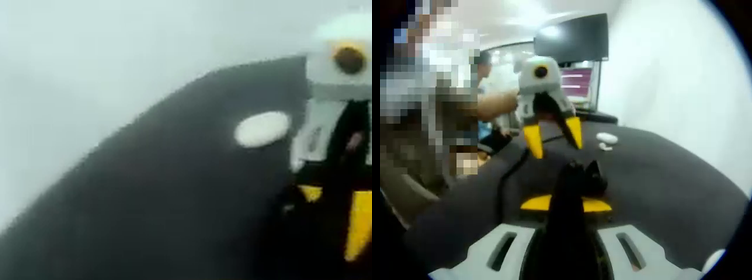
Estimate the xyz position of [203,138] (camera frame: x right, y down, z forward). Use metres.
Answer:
(0.024, -0.002, 0.425)

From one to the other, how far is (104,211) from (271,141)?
0.219 metres

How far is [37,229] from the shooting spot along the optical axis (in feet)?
1.303

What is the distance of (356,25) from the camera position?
178 millimetres

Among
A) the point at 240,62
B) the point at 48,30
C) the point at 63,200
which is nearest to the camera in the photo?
the point at 63,200

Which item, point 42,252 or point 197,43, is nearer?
point 42,252

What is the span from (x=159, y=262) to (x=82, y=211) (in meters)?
0.193

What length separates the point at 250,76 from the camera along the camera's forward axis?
0.633 meters

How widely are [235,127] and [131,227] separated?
20.3 centimetres

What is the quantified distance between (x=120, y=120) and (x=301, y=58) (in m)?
0.445

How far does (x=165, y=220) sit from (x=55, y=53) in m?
0.466

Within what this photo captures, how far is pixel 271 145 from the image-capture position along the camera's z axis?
0.325 meters

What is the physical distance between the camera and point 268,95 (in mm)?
484

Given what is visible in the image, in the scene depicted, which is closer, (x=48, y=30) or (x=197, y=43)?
(x=48, y=30)

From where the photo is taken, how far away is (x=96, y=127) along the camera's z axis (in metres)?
0.652

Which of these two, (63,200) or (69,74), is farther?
(69,74)

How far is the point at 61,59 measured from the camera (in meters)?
0.584

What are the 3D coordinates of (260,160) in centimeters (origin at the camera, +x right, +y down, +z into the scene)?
(7.8, 2.2, 30.7)

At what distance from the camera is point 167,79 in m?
0.765

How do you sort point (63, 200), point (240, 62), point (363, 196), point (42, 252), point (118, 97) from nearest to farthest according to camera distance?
point (363, 196) < point (42, 252) < point (63, 200) < point (118, 97) < point (240, 62)

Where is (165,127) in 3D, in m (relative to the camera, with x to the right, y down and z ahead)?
(-0.039, -0.023, 0.545)

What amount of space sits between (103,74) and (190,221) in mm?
487

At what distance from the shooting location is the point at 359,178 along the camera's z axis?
173 millimetres
